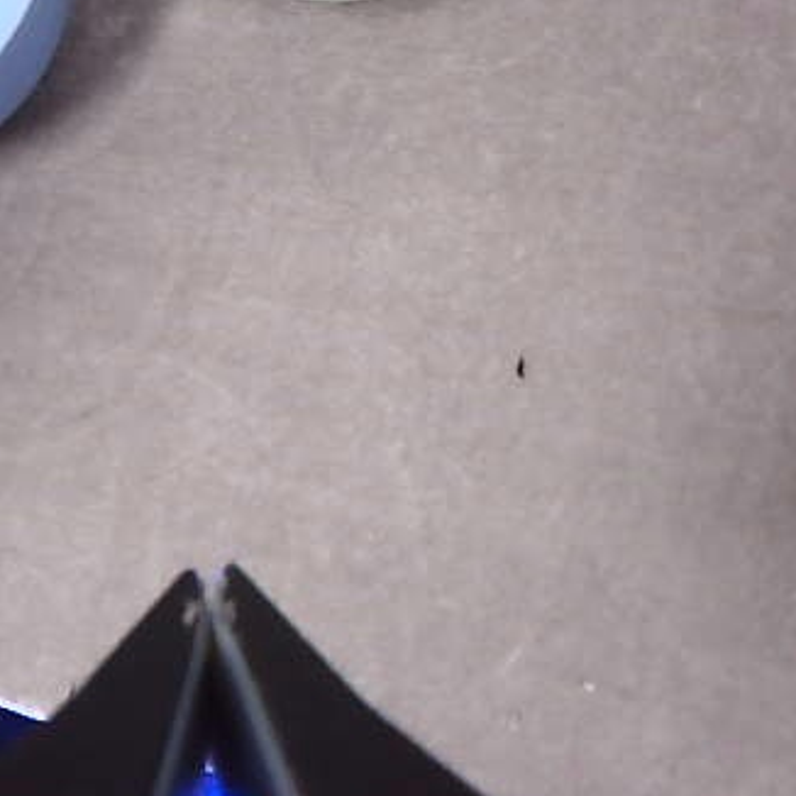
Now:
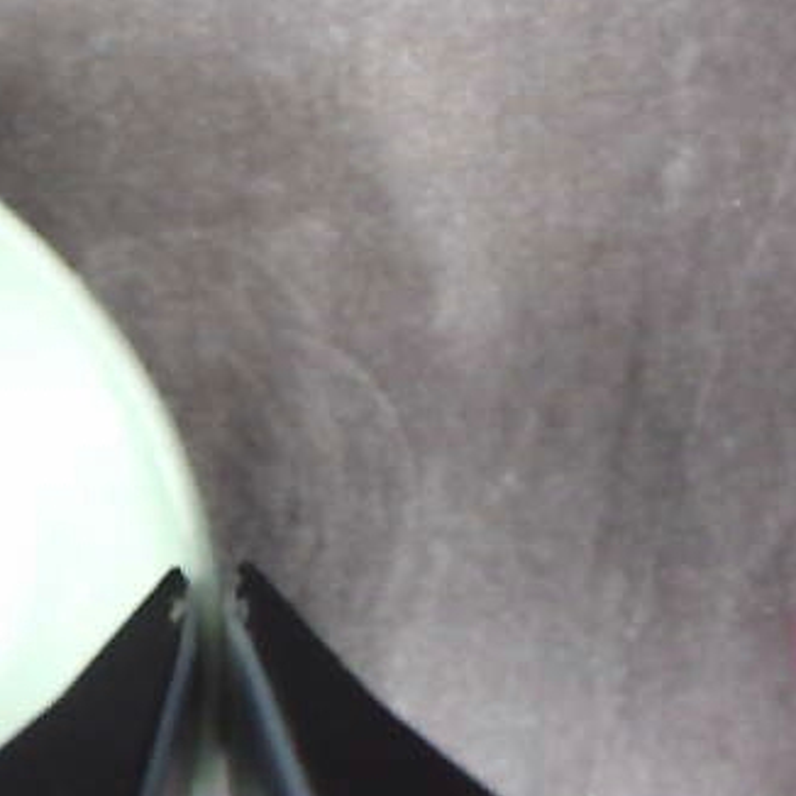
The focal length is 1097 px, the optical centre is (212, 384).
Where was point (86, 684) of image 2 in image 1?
on the gripper
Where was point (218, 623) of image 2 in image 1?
on the gripper
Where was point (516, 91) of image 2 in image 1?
out of view
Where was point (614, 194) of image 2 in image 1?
out of view
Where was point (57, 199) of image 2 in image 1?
out of view
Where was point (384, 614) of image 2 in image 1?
out of view
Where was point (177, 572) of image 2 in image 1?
on the gripper
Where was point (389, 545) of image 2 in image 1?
out of view
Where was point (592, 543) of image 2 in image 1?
out of view
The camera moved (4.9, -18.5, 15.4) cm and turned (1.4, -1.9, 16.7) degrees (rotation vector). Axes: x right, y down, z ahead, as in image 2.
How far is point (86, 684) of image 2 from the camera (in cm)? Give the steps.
Same point in image 1: it moves with the camera, so can't triangulate
Depth ≈ 9.9 cm
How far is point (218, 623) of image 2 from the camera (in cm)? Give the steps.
Same point in image 1: it moves with the camera, so can't triangulate
Depth ≈ 11.6 cm
